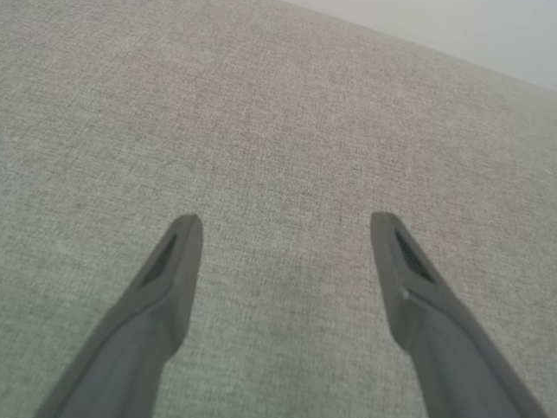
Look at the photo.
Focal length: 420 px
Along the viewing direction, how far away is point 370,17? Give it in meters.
roughly 0.535 m

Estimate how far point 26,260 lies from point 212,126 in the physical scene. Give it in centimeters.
roughly 9.8 cm

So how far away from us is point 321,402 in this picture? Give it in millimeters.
roughly 135 mm

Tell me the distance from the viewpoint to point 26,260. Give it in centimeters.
roughly 14.4 cm

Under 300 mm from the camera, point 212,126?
yes

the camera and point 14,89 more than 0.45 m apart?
no

